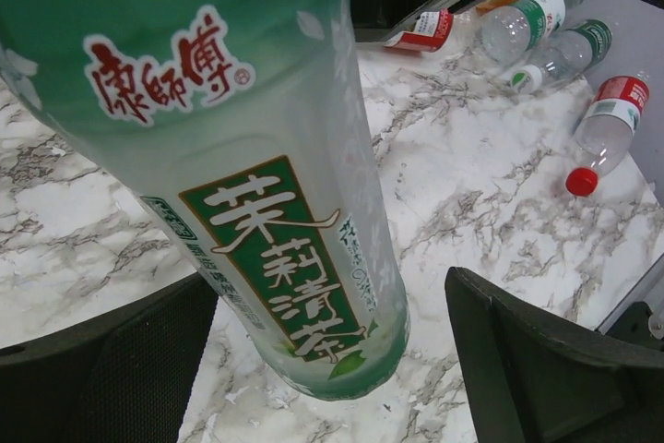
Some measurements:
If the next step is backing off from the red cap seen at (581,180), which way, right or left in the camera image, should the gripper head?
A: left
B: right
A
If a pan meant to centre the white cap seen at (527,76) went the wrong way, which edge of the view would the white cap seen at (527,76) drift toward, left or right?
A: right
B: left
A
